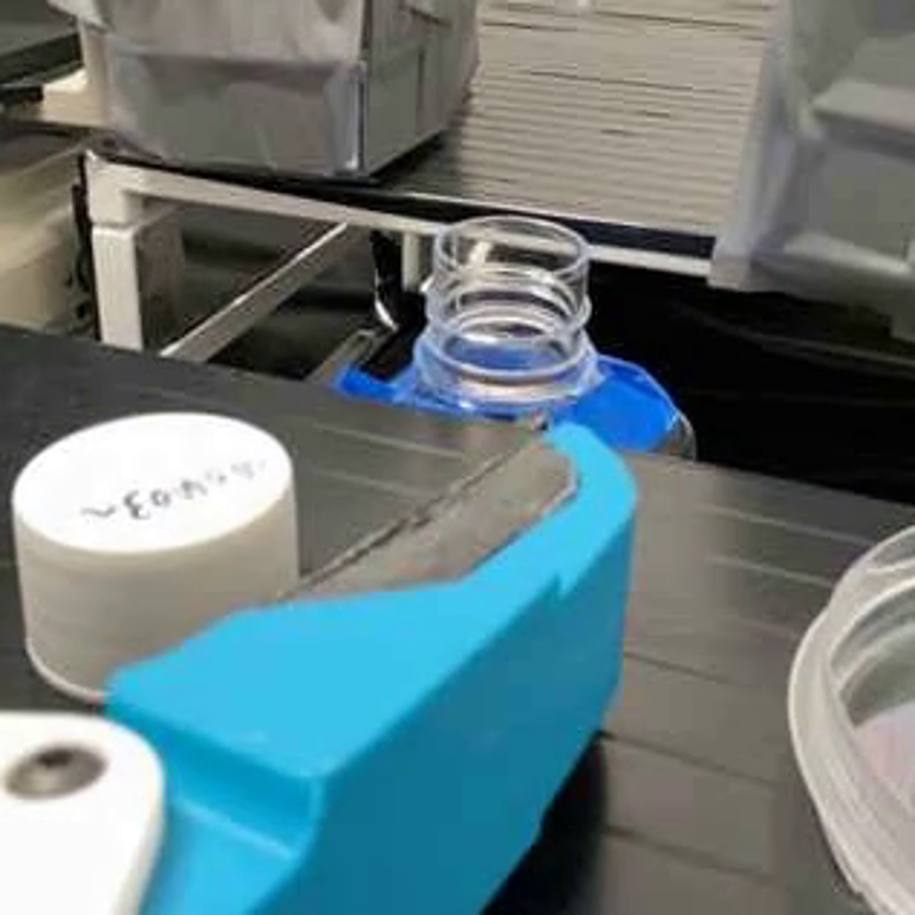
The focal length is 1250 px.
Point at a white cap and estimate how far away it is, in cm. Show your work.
Pixel: (151, 518)
Opposite edges: (18, 570), (296, 537)
Size in the image = sqrt((296 - 18)^2 + (570 - 537)^2) = 280 px
Actual size ≈ 3.7 cm
Distance = focal length * actual size / size in the image = 1250 * 3.7 / 280 = 16.5 cm
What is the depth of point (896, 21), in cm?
28.7
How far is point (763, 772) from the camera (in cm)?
16.3
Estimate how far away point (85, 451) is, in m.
0.18
